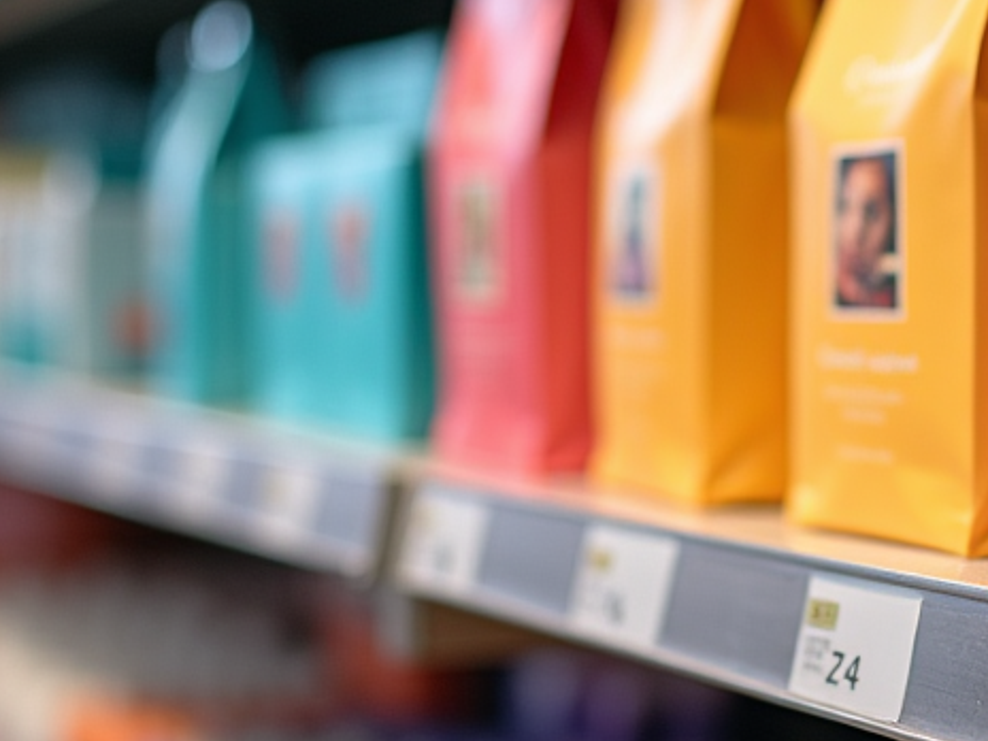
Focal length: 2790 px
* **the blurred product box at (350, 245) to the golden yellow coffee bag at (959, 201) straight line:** 50.6cm.
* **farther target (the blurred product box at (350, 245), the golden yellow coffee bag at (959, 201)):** The blurred product box.
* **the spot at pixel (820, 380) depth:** 90.2cm.
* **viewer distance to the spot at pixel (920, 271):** 85.6cm.
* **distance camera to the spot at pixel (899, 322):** 86.7cm.
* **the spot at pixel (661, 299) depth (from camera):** 100.1cm.
